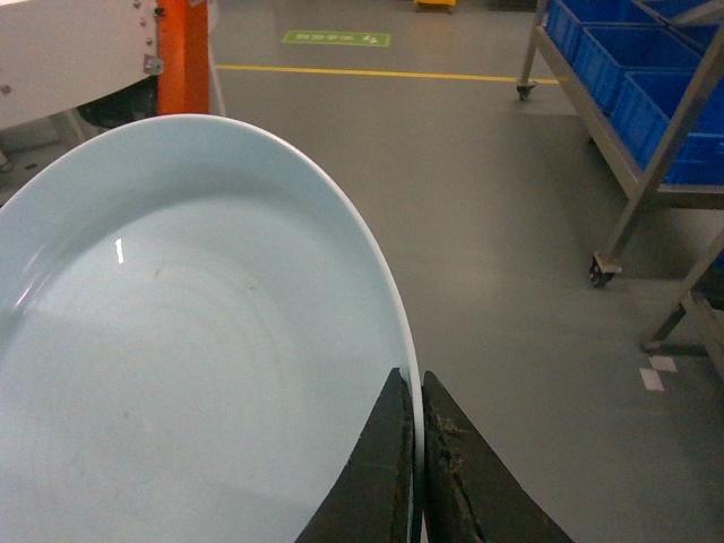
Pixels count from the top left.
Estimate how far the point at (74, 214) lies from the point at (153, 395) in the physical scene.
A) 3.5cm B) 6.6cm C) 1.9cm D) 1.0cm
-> B
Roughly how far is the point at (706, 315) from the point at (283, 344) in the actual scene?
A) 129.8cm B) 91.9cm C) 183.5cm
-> A
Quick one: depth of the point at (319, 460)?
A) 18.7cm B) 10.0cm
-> B
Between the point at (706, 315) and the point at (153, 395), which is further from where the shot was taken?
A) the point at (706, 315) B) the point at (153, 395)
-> A
